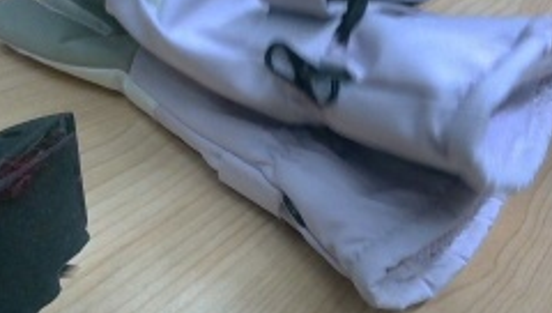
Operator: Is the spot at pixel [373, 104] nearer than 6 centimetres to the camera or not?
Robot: No.
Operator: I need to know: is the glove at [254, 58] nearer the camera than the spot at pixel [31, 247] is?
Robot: No.
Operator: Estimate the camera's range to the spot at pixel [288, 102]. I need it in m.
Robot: Around 0.160 metres.
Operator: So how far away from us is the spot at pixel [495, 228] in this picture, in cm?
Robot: Around 18.3 centimetres.
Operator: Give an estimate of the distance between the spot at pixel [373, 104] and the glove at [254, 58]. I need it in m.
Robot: Around 0.047 metres.
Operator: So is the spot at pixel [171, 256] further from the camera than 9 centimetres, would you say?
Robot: Yes.
